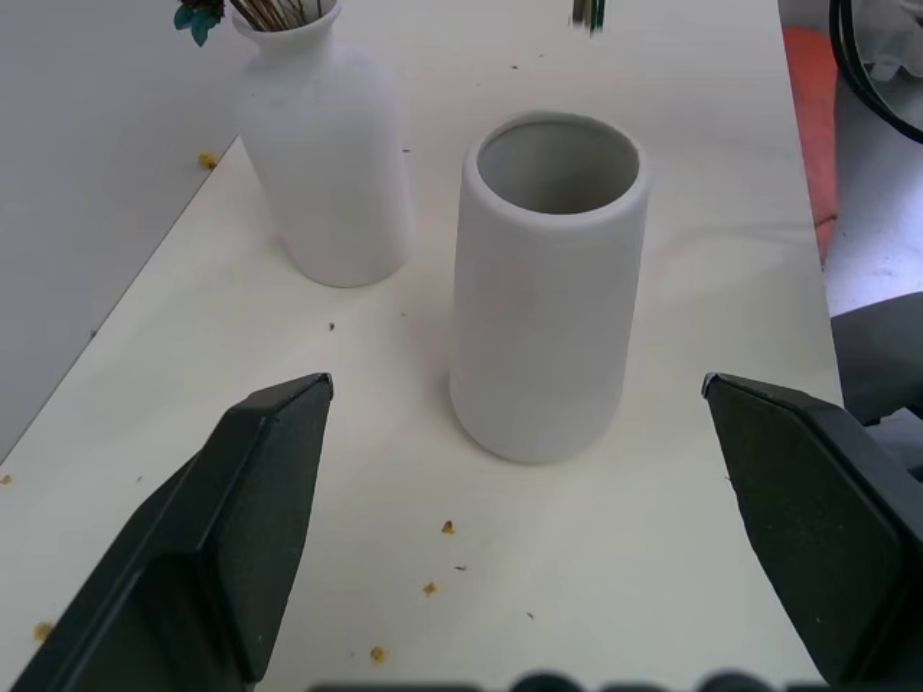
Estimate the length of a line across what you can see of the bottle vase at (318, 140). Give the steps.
True span ≈ 7.4 cm
Opposite edges: (246, 147), (401, 134)
Span in pixels = sqrt((401 - 246)^2 + (147 - 134)^2) = 156 px
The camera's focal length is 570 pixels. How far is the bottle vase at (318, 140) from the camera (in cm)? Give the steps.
Depth = focal length * true span / span in pixels = 570 * 7.4 / 156 = 27.0 cm
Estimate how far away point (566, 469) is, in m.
0.26
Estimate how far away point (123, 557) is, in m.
0.06
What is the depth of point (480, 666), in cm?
21.8
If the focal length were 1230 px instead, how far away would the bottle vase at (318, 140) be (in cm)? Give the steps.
Depth = focal length * true span / span in pixels = 1230 * 7.4 / 156 = 58.3 cm
